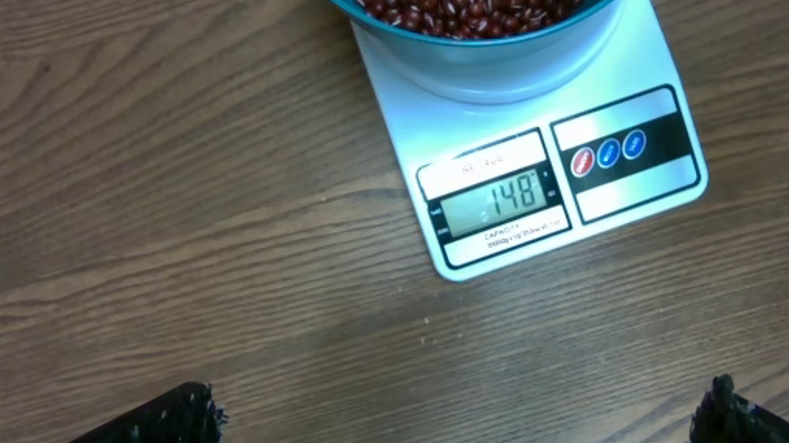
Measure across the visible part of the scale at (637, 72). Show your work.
Actual size ≈ 15.1 cm
Opposite edges: (397, 156), (674, 63)
Size in the image = √((674 − 397)² + (156 − 63)²) = 292 px
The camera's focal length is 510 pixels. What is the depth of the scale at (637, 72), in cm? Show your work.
Distance from the camera = focal length × actual size / size in the image = 510 × 15.1 / 292 = 26.4 cm
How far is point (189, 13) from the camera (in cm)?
28.4
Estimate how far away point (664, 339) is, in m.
0.275
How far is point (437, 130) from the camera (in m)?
0.258
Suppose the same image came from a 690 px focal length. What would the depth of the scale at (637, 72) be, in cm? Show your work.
Distance from the camera = focal length × actual size / size in the image = 690 × 15.1 / 292 = 35.7 cm
